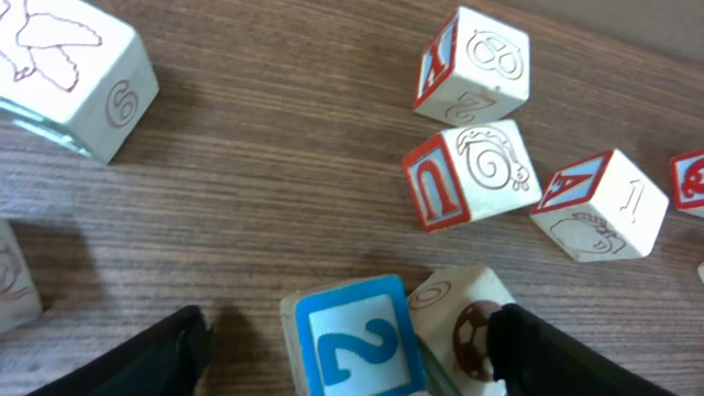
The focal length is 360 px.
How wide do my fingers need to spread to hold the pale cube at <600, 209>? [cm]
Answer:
I'd estimate 4.6 centimetres.
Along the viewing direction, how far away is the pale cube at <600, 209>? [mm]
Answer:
Close to 127 millimetres.
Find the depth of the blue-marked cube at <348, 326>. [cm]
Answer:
8.9 centimetres or so.
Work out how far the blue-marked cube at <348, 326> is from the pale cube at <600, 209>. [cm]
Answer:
~10.2 centimetres
